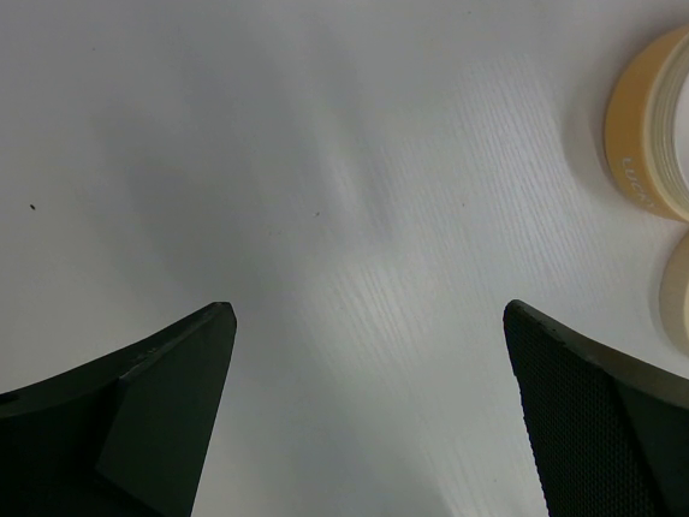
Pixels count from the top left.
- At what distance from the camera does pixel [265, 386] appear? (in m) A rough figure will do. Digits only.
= 0.28
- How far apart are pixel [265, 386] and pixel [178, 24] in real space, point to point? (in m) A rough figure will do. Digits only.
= 0.20
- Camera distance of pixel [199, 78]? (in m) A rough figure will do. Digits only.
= 0.25
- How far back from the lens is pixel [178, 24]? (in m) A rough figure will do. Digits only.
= 0.24
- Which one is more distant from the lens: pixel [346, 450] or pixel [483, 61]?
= pixel [346, 450]
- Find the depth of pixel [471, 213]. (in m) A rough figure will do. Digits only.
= 0.27
